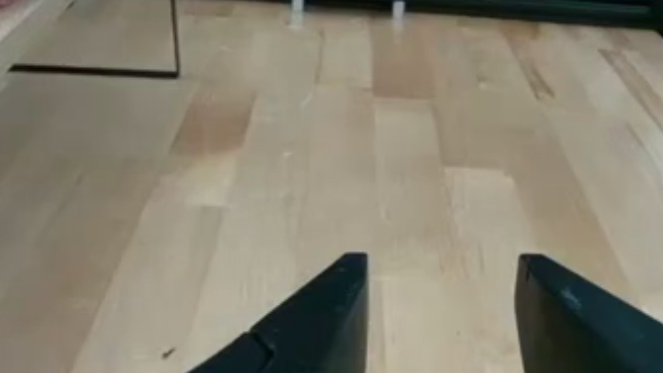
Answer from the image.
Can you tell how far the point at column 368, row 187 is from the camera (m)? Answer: 0.425
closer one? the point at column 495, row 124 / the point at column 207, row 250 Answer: point at column 207, row 250
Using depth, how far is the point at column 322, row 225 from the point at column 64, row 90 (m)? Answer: 0.256
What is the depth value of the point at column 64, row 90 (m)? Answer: 0.514
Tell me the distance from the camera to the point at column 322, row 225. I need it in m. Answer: 0.392
